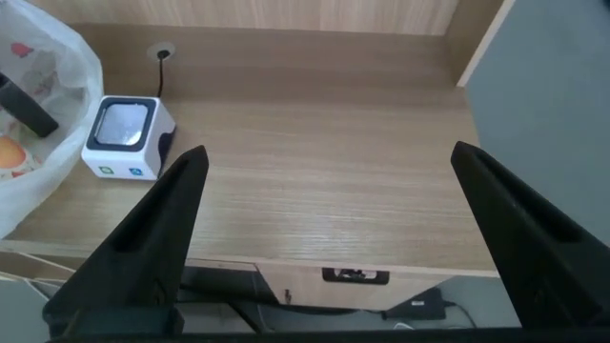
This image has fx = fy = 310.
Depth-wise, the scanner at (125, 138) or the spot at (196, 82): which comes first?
The scanner at (125, 138)
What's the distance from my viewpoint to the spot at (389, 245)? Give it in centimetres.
Roughly 38.5 centimetres
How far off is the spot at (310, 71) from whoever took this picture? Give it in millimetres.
Roughly 530 millimetres
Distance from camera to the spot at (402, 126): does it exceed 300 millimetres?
Yes
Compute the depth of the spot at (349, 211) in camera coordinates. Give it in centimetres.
Roughly 40.4 centimetres
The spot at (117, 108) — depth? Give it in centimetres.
Roughly 41.6 centimetres
